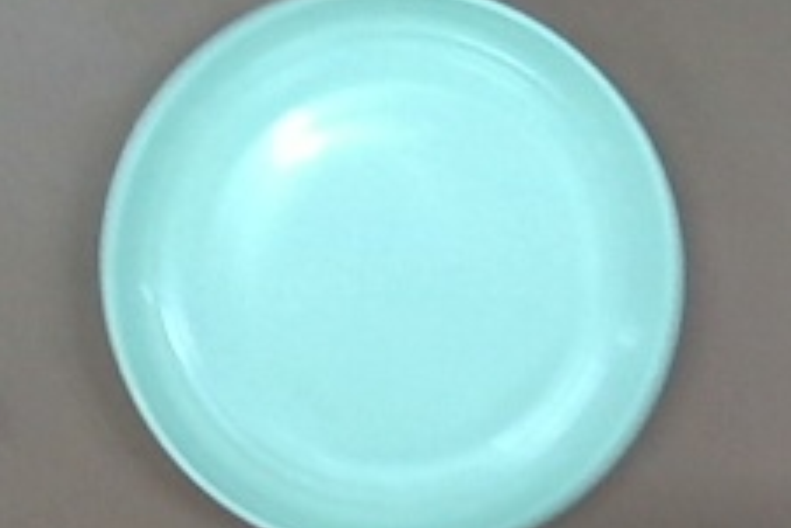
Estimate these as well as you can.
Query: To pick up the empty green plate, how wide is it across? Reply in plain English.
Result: Width-wise, the empty green plate comes in at 20.3 centimeters.
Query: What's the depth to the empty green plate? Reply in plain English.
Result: Relative to the camera, the empty green plate sits at a depth of 48.8 centimeters.
